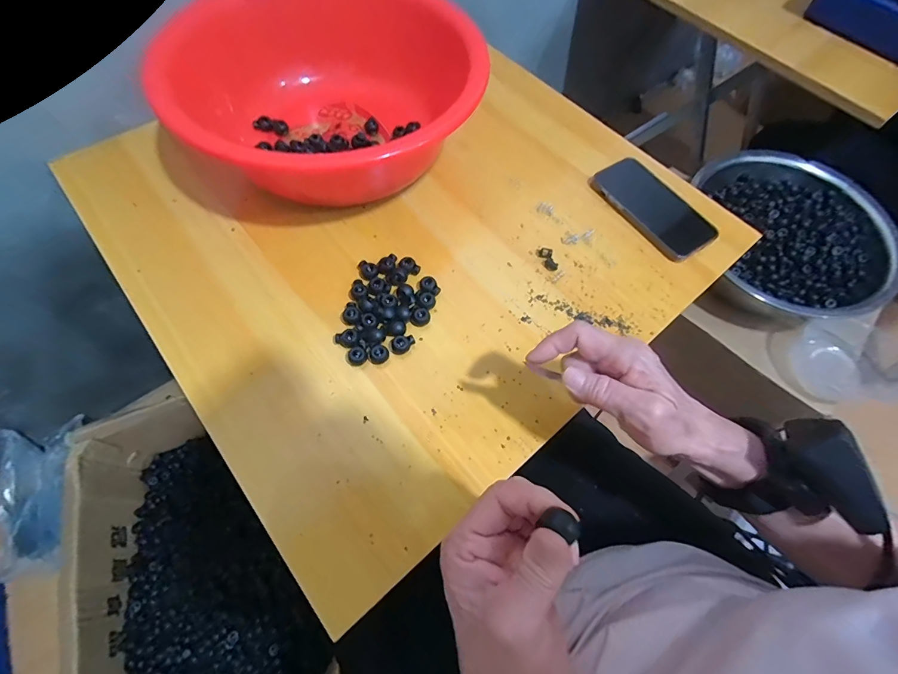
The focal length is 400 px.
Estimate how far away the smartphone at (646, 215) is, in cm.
47.9
